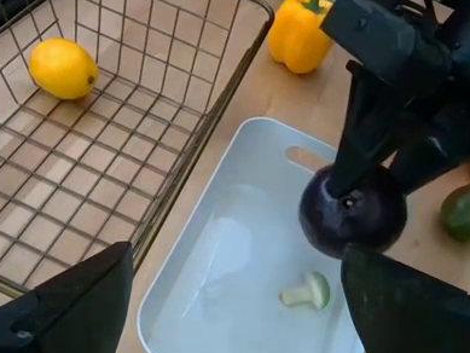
[request] Would a straight-line move of 200 mm from the gripper's fingertips be too short to reach the yellow pepper?
A. No
B. Yes
[reply] B
[request] Which is it for the yellow pepper to reach the dark purple ball: farther from the camera, or closer to it?
A. closer
B. farther
[reply] A
[request] If the goal is to move the gripper toward the dark purple ball, is the correct sideways direction left or right?
A. left
B. right
[reply] B
[request] Pick up or down. In the frame, which way is the dark purple ball from the yellow pepper?
A. down
B. up
[reply] A
